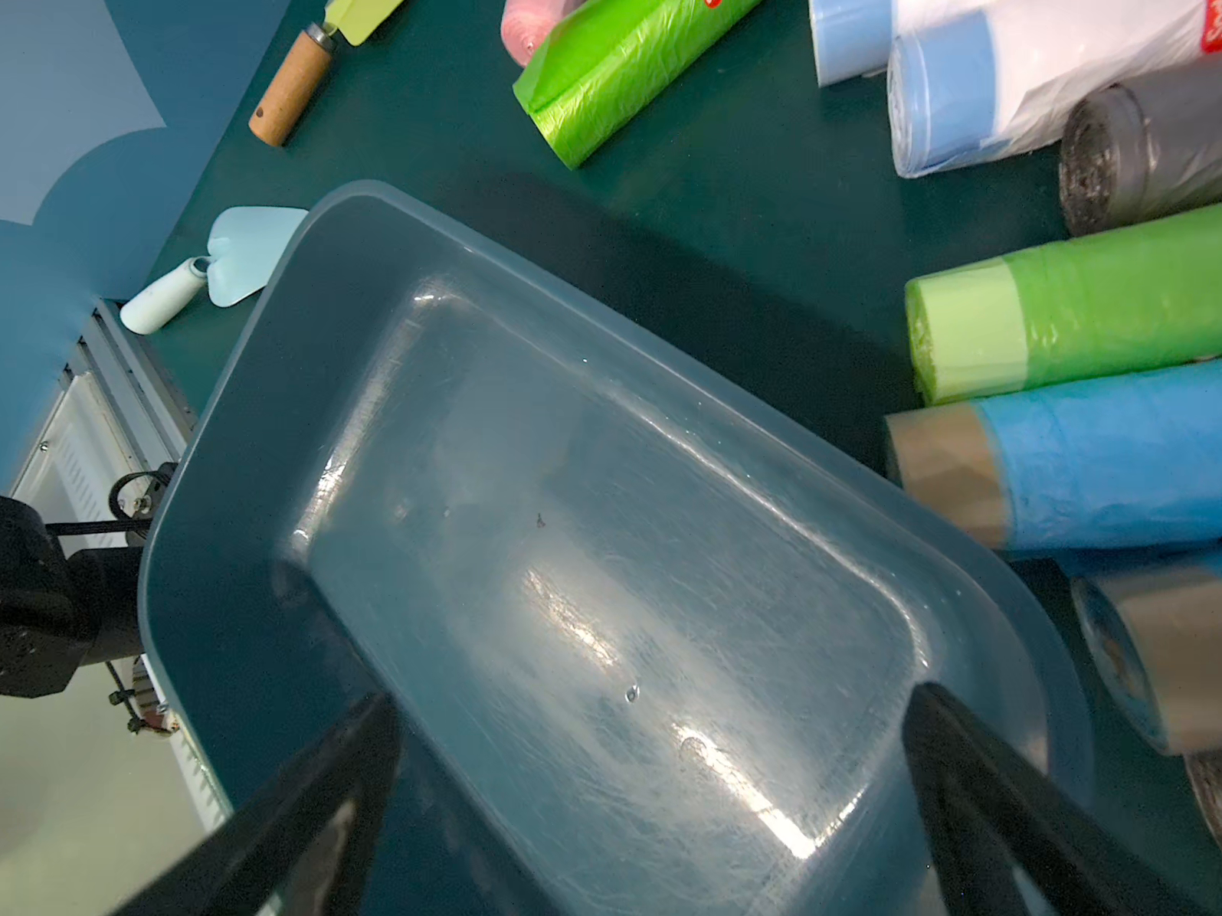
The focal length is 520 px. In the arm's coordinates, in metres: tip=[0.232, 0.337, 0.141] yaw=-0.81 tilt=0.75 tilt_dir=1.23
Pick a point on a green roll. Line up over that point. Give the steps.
Green roll: at (994, 317)
Going straight down, the gripper lands at: (764, 633)
Error right in the image ≈ 0.082 m
Error up in the image ≈ 0.099 m
Image right, in the arm's axes = (cos(yaw), sin(yaw)) = (cos(-0.81), sin(-0.81)) = (0.689, -0.724)
Image up, in the arm's axes = (-sin(yaw), cos(yaw)) = (0.724, 0.689)
Move = error right * image right + error up * image up = 0.082 * (0.689, -0.724) + 0.099 * (0.724, 0.689) = (0.128, 0.009) m
Goal = tip + move = (0.232, 0.337) + (0.128, 0.009) = (0.360, 0.346) m
Length of the move = sqrt(0.128^2 + 0.009^2) = 0.128 m
Lined up already (within 0.02 m)? 0.128 >= 0.02, so no
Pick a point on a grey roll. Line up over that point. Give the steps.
Grey roll: at (1184, 122)
Going straight down, the gripper lands at: (764, 633)
Error right in the image ≈ 0.133 m
Error up in the image ≈ 0.145 m
Image right, in the arm's axes = (cos(yaw), sin(yaw)) = (cos(-0.81), sin(-0.81)) = (0.689, -0.724)
Image up, in the arm's axes = (-sin(yaw), cos(yaw)) = (0.724, 0.689)
Move = error right * image right + error up * image up = 0.133 * (0.689, -0.724) + 0.145 * (0.724, 0.689) = (0.197, 0.004) m
Goal = tip + move = (0.232, 0.337) + (0.197, 0.004) = (0.429, 0.341) m
Length of the move = sqrt(0.197^2 + 0.004^2) = 0.197 m
Lined up already (within 0.02 m)? 0.197 >= 0.02, so no
